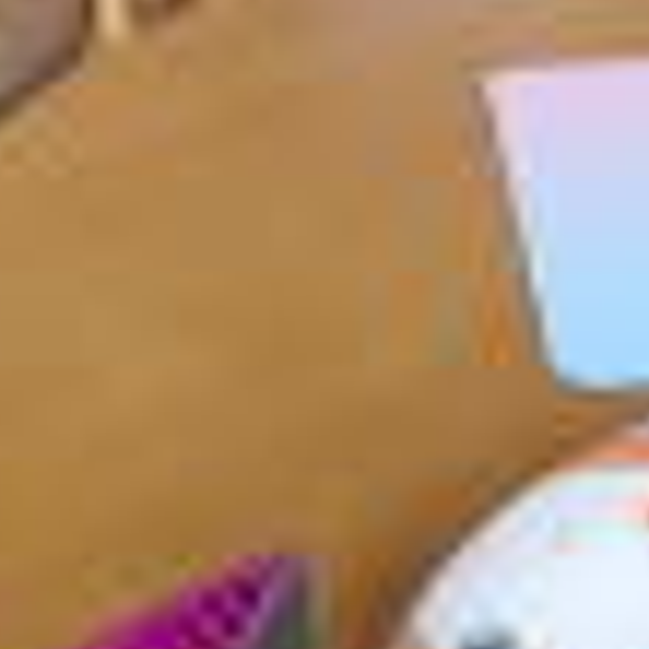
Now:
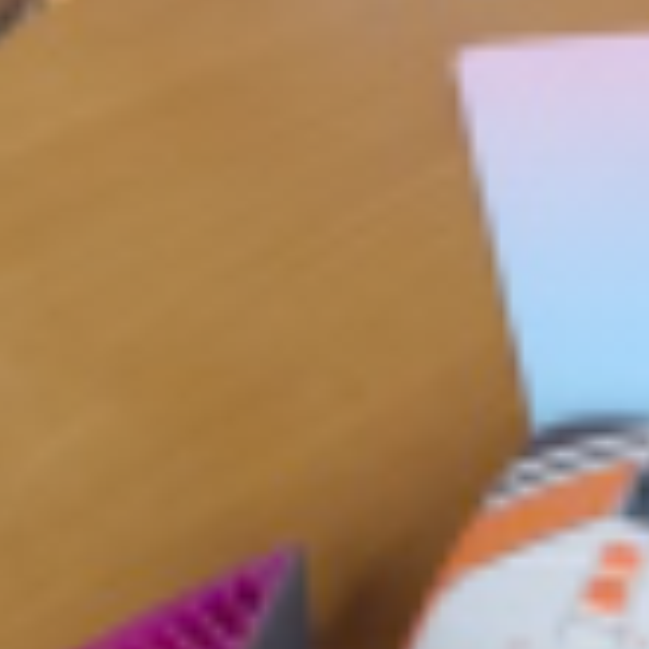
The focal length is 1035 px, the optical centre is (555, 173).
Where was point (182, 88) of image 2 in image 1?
[249, 106]
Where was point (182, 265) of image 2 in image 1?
[255, 242]
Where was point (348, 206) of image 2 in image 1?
[395, 197]
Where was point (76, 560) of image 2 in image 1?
[166, 461]
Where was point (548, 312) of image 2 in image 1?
[564, 275]
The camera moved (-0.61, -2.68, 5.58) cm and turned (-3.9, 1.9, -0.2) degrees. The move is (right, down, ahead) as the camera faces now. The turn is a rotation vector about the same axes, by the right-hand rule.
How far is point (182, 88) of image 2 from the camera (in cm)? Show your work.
Match in image 1: (249, 106)
Lens distortion: too large to triangulate
Depth: about 37.3 cm
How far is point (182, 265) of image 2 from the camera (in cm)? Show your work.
Match in image 1: (255, 242)
Lens distortion: too large to triangulate
Depth: about 28.7 cm
